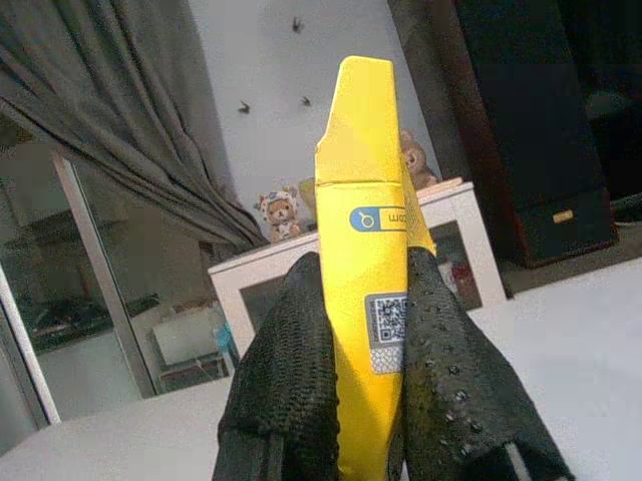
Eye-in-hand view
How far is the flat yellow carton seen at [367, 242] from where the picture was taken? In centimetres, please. 7.9
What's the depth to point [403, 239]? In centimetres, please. 8.1
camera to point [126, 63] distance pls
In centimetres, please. 129.4
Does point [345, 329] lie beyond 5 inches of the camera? no
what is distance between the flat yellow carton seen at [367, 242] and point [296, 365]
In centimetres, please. 2.8
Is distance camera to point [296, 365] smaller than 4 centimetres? no
